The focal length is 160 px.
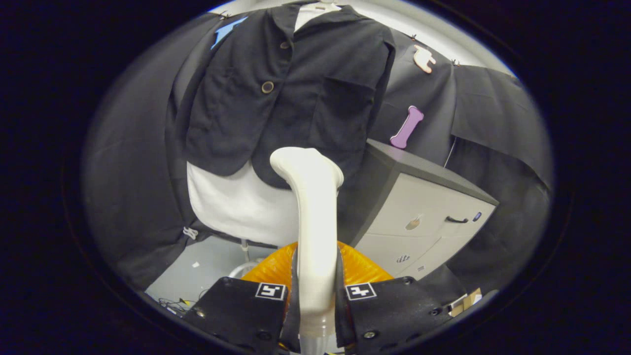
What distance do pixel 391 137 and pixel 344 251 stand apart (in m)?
0.841

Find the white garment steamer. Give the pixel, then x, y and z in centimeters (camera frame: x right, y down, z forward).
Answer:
(313, 212), at (-0.5, 2.9, 12.2)

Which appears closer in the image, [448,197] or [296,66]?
[296,66]

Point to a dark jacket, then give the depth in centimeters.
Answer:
[291, 93], 23.3 centimeters

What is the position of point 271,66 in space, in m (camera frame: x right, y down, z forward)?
(-0.089, -0.237, 0.206)

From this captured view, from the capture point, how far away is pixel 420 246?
34.2cm

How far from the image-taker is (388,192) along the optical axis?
0.248 metres

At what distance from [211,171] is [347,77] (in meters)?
0.327

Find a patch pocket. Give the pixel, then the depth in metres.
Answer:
(345, 106), 0.255 metres

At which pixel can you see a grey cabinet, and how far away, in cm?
(423,217), 27.9 cm

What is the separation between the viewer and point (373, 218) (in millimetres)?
277

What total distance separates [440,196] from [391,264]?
11.05 inches

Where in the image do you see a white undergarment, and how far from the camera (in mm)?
[236,201], 292 mm

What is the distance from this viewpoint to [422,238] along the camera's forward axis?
1.051 ft

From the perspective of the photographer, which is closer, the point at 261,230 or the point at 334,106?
the point at 334,106

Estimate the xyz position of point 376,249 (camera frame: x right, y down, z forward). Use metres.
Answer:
(0.132, 0.187, 0.324)

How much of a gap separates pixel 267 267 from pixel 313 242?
0.040 metres

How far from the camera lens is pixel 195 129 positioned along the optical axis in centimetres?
22.5

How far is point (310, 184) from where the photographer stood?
0.135 m

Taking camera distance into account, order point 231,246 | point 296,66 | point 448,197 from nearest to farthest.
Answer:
point 296,66
point 448,197
point 231,246

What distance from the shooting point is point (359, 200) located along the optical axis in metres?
0.309

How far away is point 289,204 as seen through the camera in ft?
1.027
